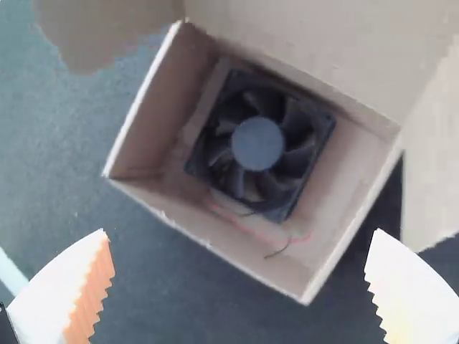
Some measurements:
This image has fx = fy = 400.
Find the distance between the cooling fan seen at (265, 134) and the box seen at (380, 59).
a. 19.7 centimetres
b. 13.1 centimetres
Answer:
b
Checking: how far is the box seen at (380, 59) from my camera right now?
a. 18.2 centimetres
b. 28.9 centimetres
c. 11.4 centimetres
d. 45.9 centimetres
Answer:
a
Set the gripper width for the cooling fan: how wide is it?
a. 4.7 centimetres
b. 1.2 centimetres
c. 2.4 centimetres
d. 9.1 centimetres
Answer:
d
